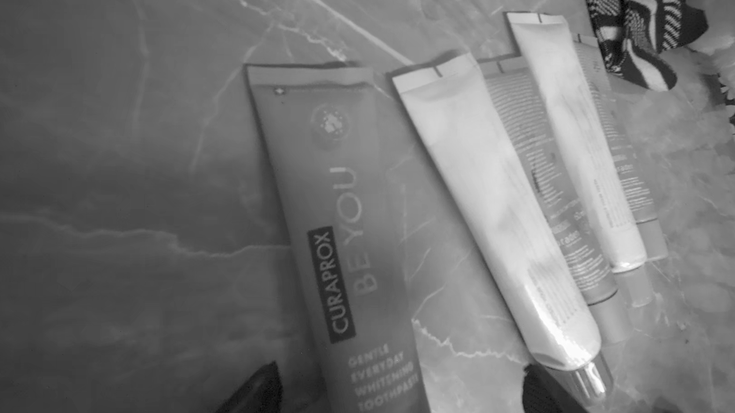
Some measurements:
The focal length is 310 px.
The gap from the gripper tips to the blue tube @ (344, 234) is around 4.7 cm.
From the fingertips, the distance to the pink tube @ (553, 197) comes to 10.7 cm.
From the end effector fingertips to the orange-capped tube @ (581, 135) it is 14.9 cm.
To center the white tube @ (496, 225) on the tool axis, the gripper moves 3.7 cm right and 2.2 cm up.
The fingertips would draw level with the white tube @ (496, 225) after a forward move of 5.2 cm.
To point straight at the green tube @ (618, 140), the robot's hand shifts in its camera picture up.
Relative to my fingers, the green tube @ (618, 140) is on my right.
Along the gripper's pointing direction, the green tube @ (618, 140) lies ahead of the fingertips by 12.4 cm.
